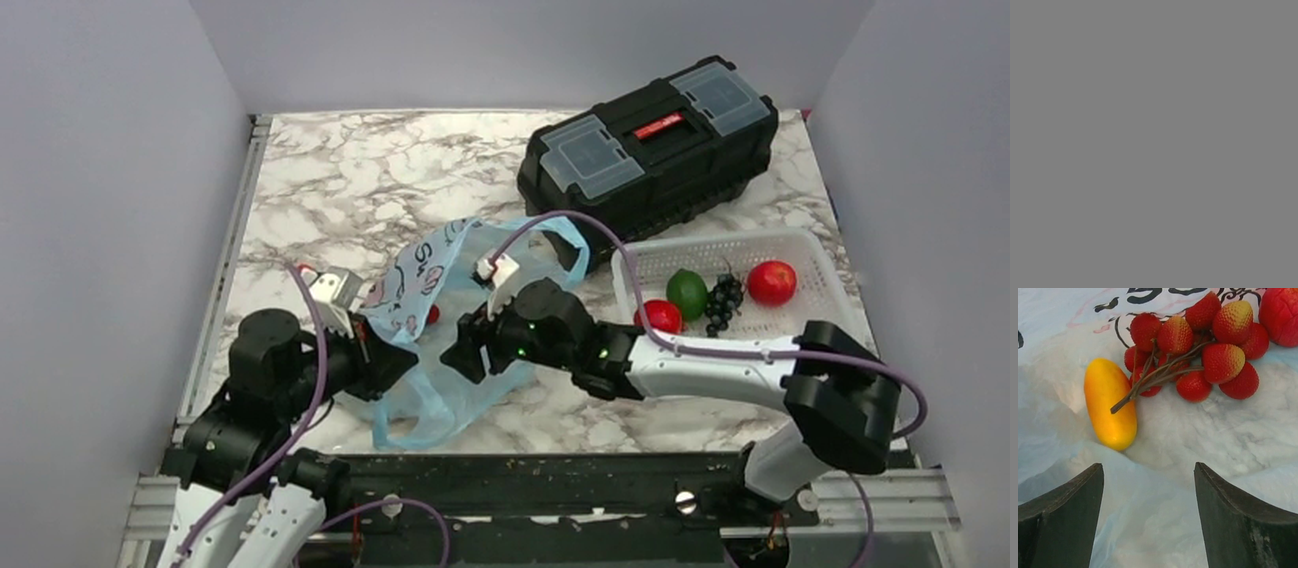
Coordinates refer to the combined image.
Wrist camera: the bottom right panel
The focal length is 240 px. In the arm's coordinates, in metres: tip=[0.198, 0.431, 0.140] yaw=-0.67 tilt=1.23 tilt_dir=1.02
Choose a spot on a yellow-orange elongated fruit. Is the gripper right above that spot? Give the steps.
Yellow-orange elongated fruit: pixel (1110, 403)
Where the gripper would land: (1191, 490)
Offset right in the image ≈ -0.069 m
Offset up in the image ≈ 0.088 m
Image right, in the arm's axes = (cos(yaw), sin(yaw)) = (cos(-0.67), sin(-0.67)) = (0.784, -0.621)
Image up, in the arm's axes = (-sin(yaw), cos(yaw)) = (0.621, 0.784)
Move = offset right * image right + offset up * image up = -0.069 * (0.784, -0.621) + 0.088 * (0.621, 0.784) = (0.001, 0.112) m
New position = tip + move = (0.198, 0.431) + (0.001, 0.112) = (0.199, 0.543) m
Length of the move = sqrt(0.001^2 + 0.112^2) = 0.112 m
Lined up (within 0.02 m)? 0.112 >= 0.02, so no
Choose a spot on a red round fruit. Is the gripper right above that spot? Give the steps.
Red round fruit: pixel (1295, 312)
Where the gripper would land: (1191, 490)
Offset right in the image ≈ 0.118 m
Offset up in the image ≈ 0.143 m
Image right, in the arm's axes = (cos(yaw), sin(yaw)) = (cos(-0.67), sin(-0.67)) = (0.784, -0.621)
Image up, in the arm's axes = (-sin(yaw), cos(yaw)) = (0.621, 0.784)
Move = offset right * image right + offset up * image up = 0.118 * (0.784, -0.621) + 0.143 * (0.621, 0.784) = (0.181, 0.039) m
New position = tip + move = (0.198, 0.431) + (0.181, 0.039) = (0.379, 0.470) m
Length of the move = sqrt(0.181^2 + 0.039^2) = 0.185 m
Lined up (within 0.02 m)? 0.185 >= 0.02, so no
